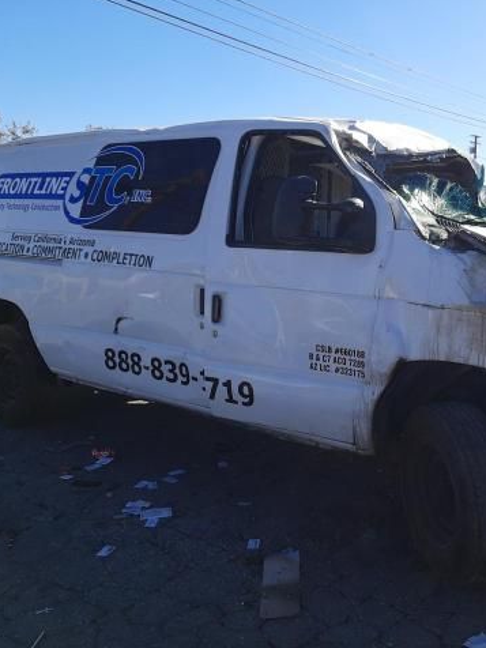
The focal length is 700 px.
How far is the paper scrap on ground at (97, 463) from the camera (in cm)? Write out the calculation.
Endpoints: (86, 471), (112, 457)
True span ≈ 20.7 cm
Apparent span = √((112 − 86)² + (471 − 457)²) = 30 px
Depth = focal length × true span ÷ apparent span = 700 × 20.7 ÷ 30 = 483.0 cm
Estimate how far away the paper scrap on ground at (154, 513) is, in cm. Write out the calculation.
Endpoints: (141, 514), (172, 512)
True span ≈ 18.1 cm
Apparent span = √((172 − 141)² + (514 − 512)²) = 31 px
Depth = focal length × true span ÷ apparent span = 700 × 18.1 ÷ 31 = 408.7 cm
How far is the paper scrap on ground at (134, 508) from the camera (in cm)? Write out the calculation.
Endpoints: (122, 507), (149, 507)
True span ≈ 16.2 cm
Apparent span = 149 − 122 = 27 px
Depth = focal length × true span ÷ apparent span = 700 × 16.2 ÷ 27 = 420.0 cm
